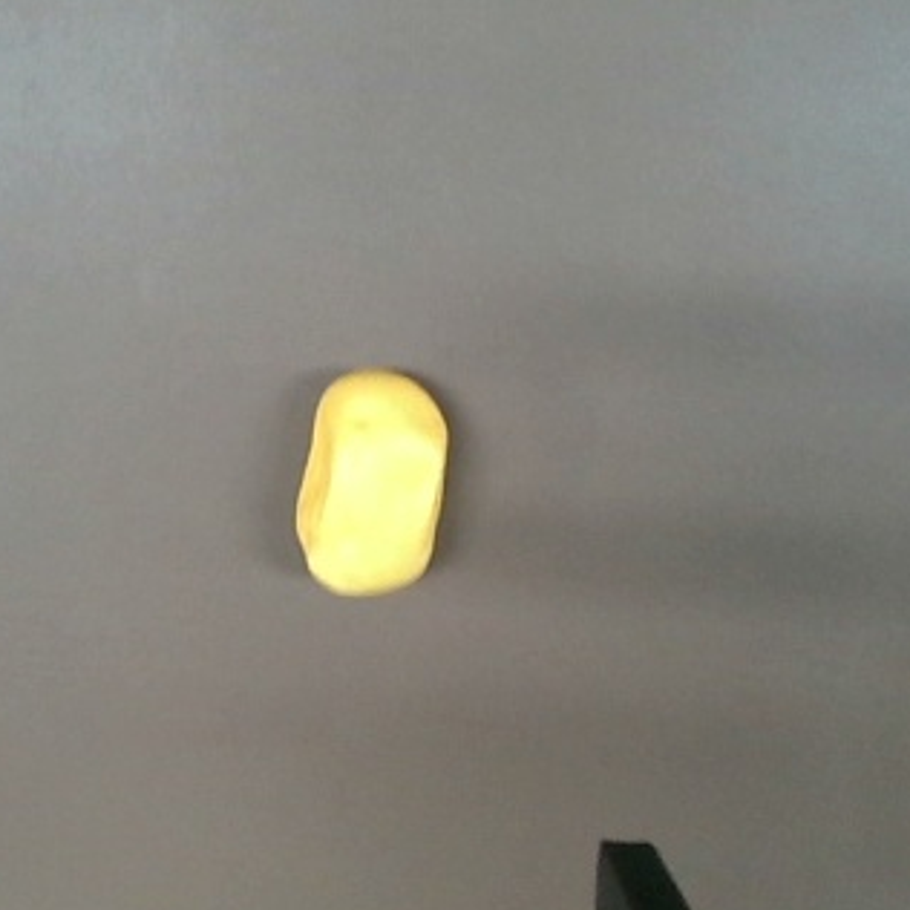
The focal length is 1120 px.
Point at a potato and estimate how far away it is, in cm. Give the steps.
Location: (378, 488)
Edge pixels: (353, 598), (393, 371)
Size in pixels = sqrt((393 - 353)**2 + (598 - 371)**2) = 230 px
True size ~ 8.9 cm
Depth = focal length * true size / size in pixels = 1120 * 8.9 / 230 = 43.3 cm
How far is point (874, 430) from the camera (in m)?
0.450
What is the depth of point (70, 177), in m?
0.436
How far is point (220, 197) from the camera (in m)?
0.436
